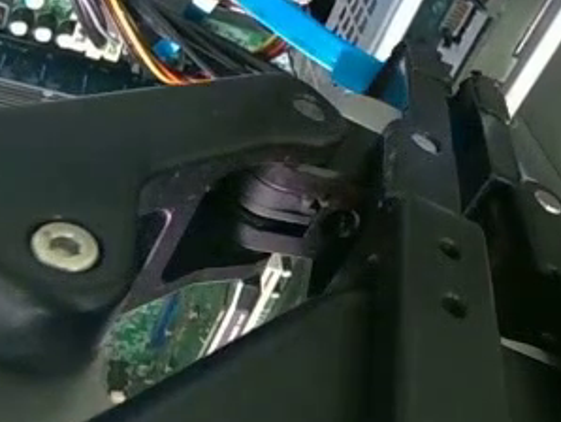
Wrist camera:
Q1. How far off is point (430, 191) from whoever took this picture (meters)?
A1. I'd say 0.104 m.

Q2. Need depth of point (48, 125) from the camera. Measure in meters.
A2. Roughly 0.086 m.

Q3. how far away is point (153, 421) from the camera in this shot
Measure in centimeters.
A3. 6.6 cm from the camera.

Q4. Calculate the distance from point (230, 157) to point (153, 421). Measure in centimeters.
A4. About 4.0 cm, straight-line.

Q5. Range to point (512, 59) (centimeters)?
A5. I'd say 19.4 cm.

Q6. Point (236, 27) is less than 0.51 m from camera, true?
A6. yes

